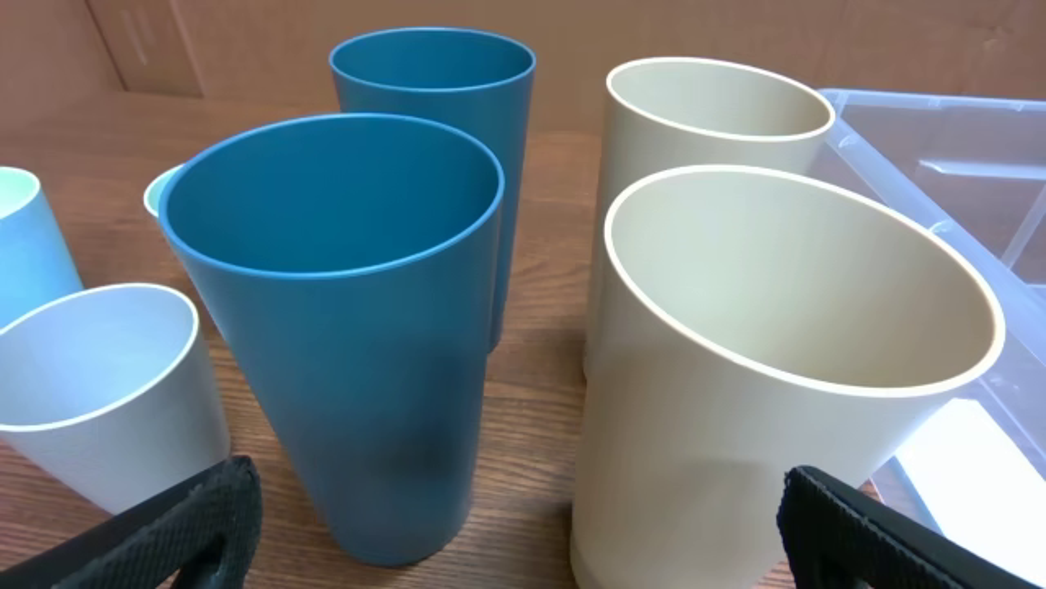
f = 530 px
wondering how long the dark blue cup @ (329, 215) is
Around 13.5cm.
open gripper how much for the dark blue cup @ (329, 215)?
Around 7.6cm.
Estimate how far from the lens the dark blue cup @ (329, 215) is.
Around 18.8cm.
